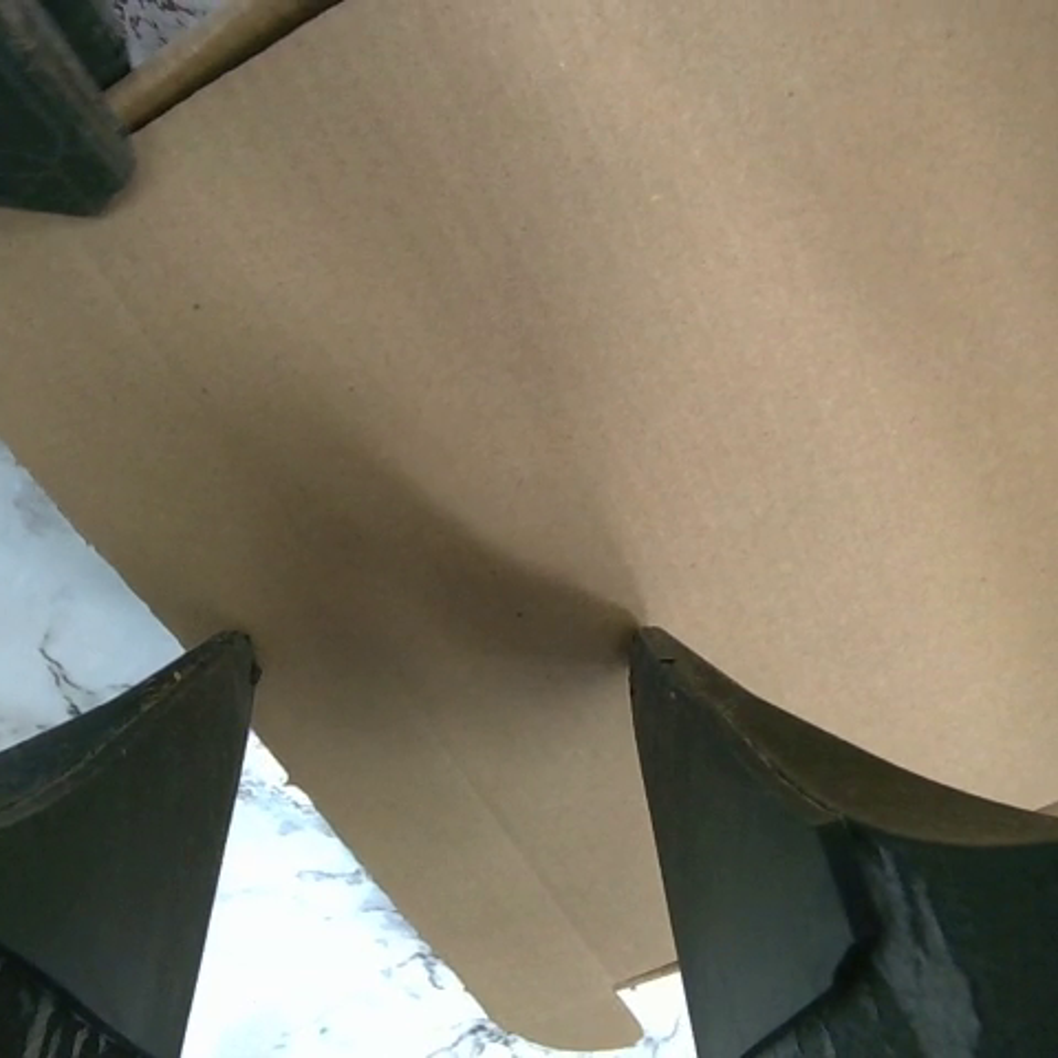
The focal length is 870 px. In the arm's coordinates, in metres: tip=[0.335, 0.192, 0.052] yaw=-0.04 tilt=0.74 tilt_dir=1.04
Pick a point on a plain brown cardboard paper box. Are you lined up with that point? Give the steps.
Plain brown cardboard paper box: at (494, 331)
Spot straight below the gripper: (437, 648)
Offset right in the picture ≈ 0.006 m
Offset up in the picture ≈ 0.053 m
Picture right, in the arm's axes = (cos(yaw), sin(yaw)) = (cos(-0.04), sin(-0.04)) = (0.999, -0.040)
Picture up, in the arm's axes = (-sin(yaw), cos(yaw)) = (0.040, 0.999)
Move = offset right × picture right + offset up × picture up = 0.006 × (0.999, -0.040) + 0.053 × (0.040, 0.999) = (0.008, 0.053) m
Target = tip + move = (0.335, 0.192) + (0.008, 0.053) = (0.343, 0.245) m
Length of the move = √(0.008² + 0.053²) = 0.054 m
Lined up (within 0.02 m)? 0.054 ≥ 0.02, so no
